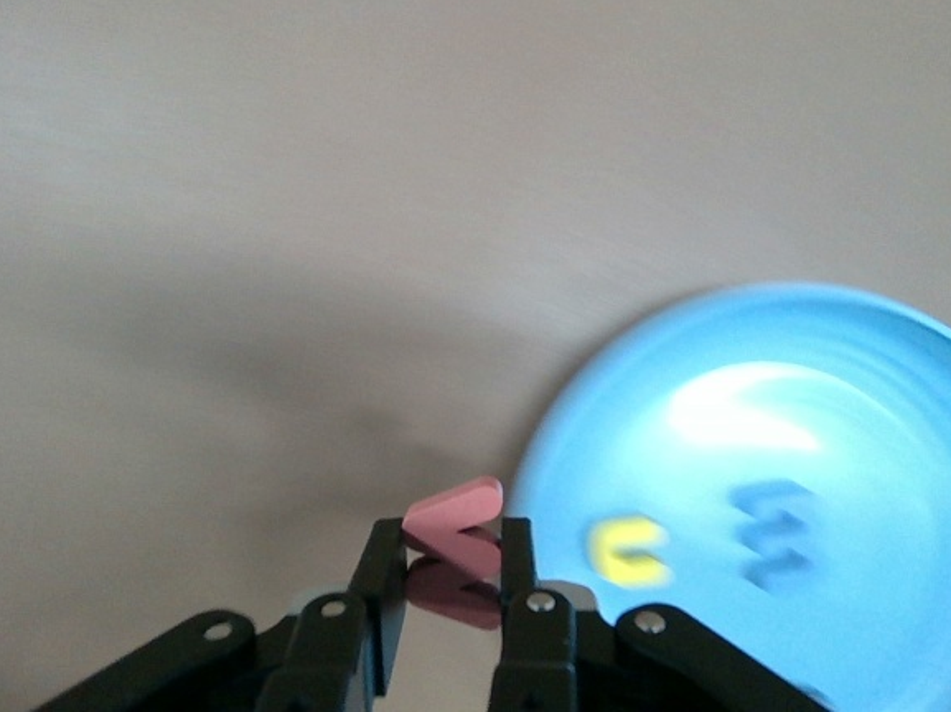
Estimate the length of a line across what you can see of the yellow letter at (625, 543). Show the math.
Physical span ≈ 2.5 cm
Endpoints: (622, 518), (631, 587)
Span in the image = √((631 − 622)² + (587 − 518)²) = 70 px
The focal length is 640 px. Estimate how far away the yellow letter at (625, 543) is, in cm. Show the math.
Distance from the camera = focal length × physical span / span in the image = 640 × 2.5 / 70 = 22.9 cm
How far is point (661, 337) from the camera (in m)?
0.220
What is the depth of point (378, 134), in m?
0.244
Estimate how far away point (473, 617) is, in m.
0.142
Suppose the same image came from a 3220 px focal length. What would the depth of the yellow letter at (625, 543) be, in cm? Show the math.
Distance from the camera = focal length × physical span / span in the image = 3220 × 2.5 / 70 = 115.0 cm
